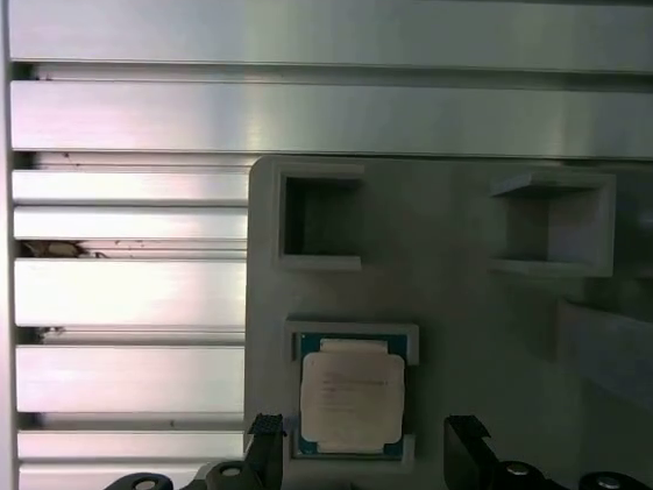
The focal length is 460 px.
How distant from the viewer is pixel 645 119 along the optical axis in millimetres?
209

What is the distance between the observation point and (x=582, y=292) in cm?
20.6

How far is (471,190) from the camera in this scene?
204 mm

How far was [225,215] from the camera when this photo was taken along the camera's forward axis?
0.211 m

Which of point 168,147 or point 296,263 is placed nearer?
point 296,263

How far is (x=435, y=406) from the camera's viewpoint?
0.677ft

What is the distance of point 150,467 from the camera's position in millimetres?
214

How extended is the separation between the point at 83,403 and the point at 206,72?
161 millimetres

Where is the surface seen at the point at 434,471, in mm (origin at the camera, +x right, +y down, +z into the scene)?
(50, 104, 207)

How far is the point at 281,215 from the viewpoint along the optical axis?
0.167 metres

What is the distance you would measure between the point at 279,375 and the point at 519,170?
5.57 inches

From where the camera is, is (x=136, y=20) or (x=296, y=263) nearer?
(x=296, y=263)

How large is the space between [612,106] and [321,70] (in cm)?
13.6

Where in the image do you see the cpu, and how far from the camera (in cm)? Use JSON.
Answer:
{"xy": [352, 400], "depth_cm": 19.0}

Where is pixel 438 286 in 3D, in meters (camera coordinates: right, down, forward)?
(0.050, 0.019, 0.205)

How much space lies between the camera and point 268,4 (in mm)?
208

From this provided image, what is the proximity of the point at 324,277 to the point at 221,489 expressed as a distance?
11.7 centimetres
